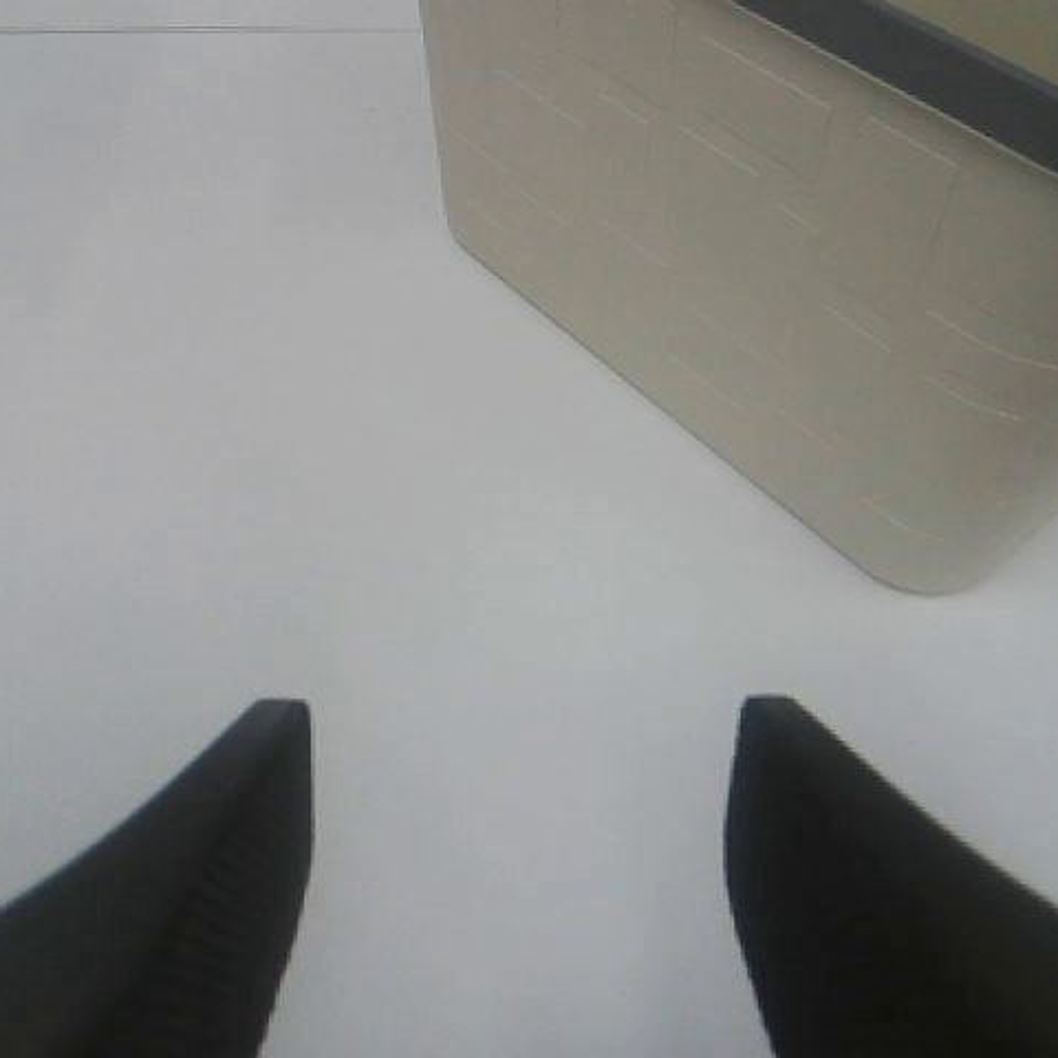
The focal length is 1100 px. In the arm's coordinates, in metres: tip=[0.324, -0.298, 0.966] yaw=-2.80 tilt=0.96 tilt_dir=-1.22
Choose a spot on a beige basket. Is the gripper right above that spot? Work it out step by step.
Beige basket: at (851, 287)
Where the gripper would land: below the picture
Offset right in the picture ≈ 0.106 m
Offset up in the picture ≈ 0.203 m
Picture right, in the arm's axes = (cos(yaw), sin(yaw)) = (cos(-2.80), sin(-2.80)) = (-0.942, -0.335)
Picture up, in the arm's axes = (-sin(yaw), cos(yaw)) = (0.335, -0.942)
Move = offset right × picture right + offset up × picture up = 0.106 × (-0.942, -0.335) + 0.203 × (0.335, -0.942) = (-0.032, -0.227) m
New position = tip + move = (0.324, -0.298) + (-0.032, -0.227) = (0.292, -0.525) m
Length of the move = √((-0.032)² + (-0.227)²) = 0.229 m
Lined up (within 0.02 m)? 0.229 ≥ 0.02, so no
